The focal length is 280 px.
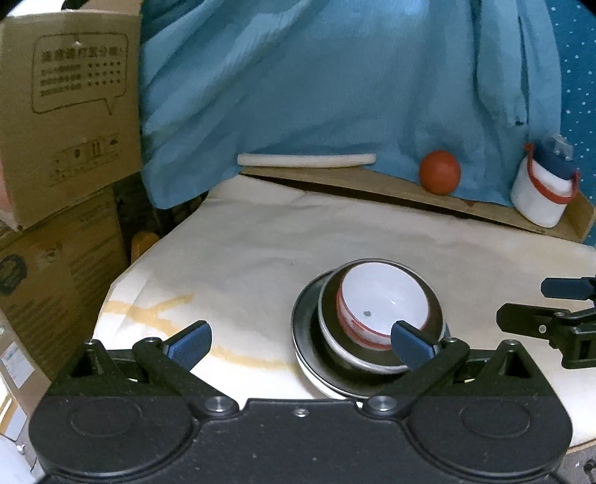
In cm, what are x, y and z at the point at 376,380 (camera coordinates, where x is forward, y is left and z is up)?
(22.4, -6.7, -11.1)

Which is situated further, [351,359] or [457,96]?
[457,96]

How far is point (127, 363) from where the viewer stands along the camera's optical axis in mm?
81

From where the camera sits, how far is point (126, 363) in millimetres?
81

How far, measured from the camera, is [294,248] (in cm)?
39.4

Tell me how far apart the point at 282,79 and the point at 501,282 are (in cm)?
45.8

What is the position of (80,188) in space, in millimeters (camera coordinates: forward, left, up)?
(205, 214, 65)

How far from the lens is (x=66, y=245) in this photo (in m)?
0.238

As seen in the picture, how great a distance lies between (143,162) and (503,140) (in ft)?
1.835

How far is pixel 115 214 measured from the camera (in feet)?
0.996

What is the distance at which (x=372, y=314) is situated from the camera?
23.4cm

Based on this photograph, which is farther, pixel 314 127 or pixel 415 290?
pixel 314 127

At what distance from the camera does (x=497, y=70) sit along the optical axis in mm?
218

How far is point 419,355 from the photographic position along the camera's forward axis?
106mm

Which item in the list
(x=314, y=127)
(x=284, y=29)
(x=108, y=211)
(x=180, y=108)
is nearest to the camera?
(x=284, y=29)

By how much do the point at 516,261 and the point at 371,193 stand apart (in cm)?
28.8

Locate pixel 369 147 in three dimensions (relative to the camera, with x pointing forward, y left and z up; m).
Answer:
(0.448, -0.120, 0.186)

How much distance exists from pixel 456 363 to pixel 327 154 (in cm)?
43.5

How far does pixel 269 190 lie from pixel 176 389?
43.4 centimetres

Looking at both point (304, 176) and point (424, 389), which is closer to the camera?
point (424, 389)

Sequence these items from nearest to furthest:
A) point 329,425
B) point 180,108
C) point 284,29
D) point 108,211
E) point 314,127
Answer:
point 329,425
point 284,29
point 180,108
point 108,211
point 314,127

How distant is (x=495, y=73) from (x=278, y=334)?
40.9 centimetres

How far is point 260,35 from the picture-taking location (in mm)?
206
